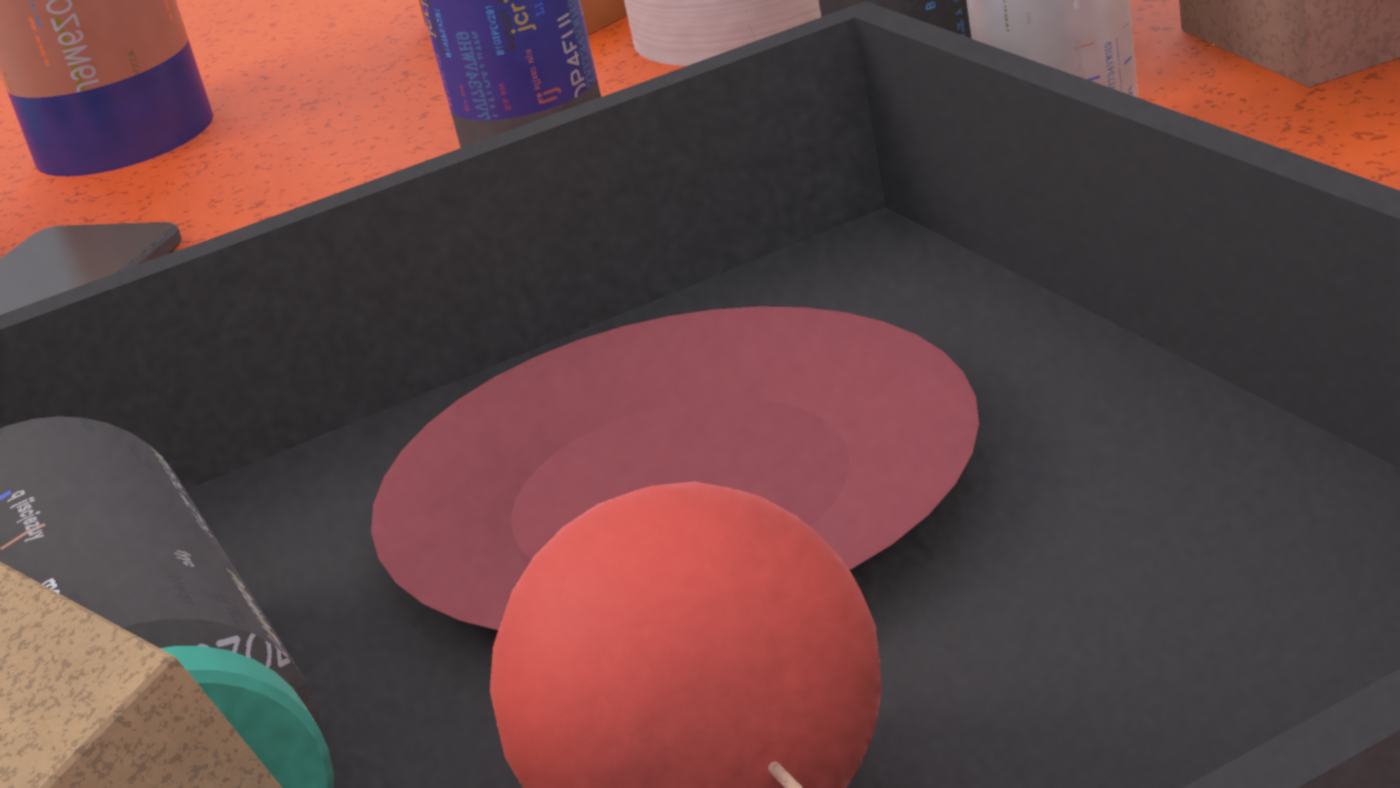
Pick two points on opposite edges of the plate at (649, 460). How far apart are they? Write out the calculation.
Real size ~ 17.3 cm
Edge pixels: (373, 508), (976, 405)
Size in pixels = sqrt((976 - 373)**2 + (508 - 405)**2) = 612 px
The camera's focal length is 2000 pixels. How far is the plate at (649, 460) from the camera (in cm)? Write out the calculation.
Distance = focal length * real size / size in pixels = 2000 * 17.3 / 612 = 56.5 cm
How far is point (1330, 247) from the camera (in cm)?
50.7
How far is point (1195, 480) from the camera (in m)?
0.529
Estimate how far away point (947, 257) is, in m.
0.675
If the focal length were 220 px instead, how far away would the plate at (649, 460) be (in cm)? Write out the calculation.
Distance = focal length * real size / size in pixels = 220 * 17.3 / 612 = 6.2 cm
